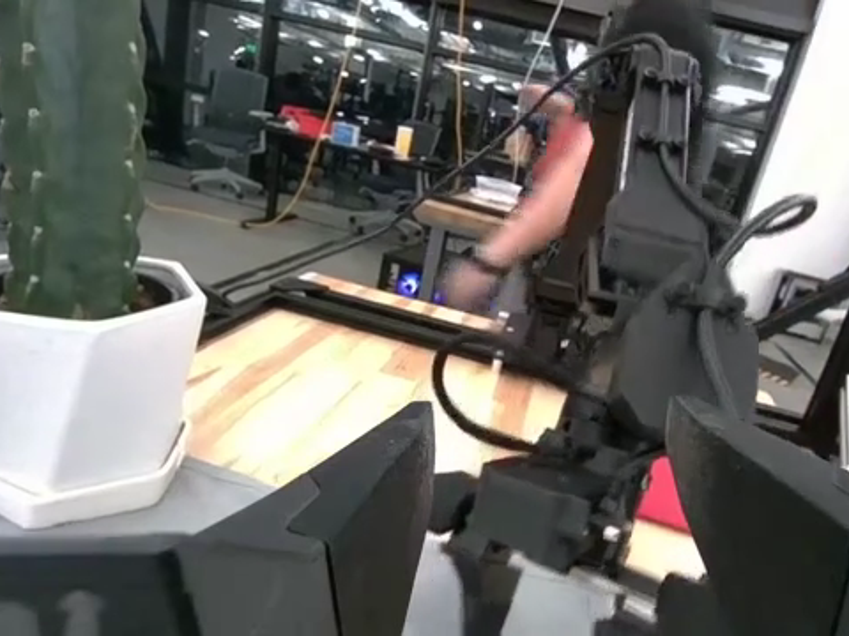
Question: Is it a move to the right to line the TCP up with the white pot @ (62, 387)? Return a boolean.
Answer: False

Question: How far ahead, along the approach direction, is the white pot from the gripper fingers? In centimetres, please.
Answer: 18.3

